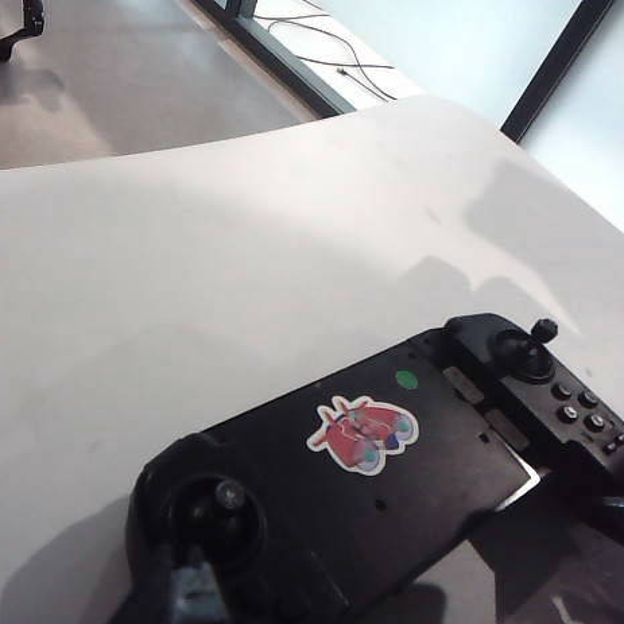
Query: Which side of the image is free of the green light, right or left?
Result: Left.
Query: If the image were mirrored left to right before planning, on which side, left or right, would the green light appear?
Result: Left.
